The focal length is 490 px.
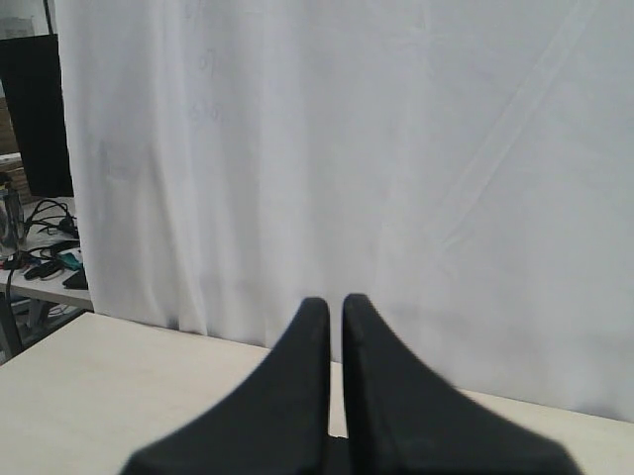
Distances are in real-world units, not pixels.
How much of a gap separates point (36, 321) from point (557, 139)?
1604 millimetres

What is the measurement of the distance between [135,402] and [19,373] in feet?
0.738

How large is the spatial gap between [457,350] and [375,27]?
474mm

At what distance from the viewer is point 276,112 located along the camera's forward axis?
716 millimetres

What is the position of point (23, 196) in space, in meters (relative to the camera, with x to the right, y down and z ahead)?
(-0.849, -0.061, 1.430)

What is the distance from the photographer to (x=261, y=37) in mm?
690

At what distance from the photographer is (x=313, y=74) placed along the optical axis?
0.679m

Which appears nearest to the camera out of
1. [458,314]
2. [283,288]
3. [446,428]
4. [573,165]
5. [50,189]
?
[446,428]

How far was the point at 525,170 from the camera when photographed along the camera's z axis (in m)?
0.618

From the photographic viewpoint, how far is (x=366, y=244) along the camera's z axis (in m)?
0.730

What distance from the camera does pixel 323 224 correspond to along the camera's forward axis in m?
0.744

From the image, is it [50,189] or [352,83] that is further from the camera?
[50,189]

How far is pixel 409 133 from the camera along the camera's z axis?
0.656m

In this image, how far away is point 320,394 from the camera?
0.074m

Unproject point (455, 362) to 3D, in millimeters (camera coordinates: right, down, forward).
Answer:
(209, 218, 738)

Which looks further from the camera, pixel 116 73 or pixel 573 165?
pixel 116 73

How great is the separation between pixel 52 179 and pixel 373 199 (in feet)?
2.929

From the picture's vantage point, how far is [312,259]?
2.528ft

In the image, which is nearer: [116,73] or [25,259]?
[116,73]

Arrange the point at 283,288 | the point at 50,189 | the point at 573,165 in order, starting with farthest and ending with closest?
the point at 50,189, the point at 283,288, the point at 573,165

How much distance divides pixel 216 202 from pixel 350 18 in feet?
1.167

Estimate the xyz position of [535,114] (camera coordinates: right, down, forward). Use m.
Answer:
(0.265, -0.125, 0.595)

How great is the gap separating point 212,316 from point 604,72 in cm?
70.2
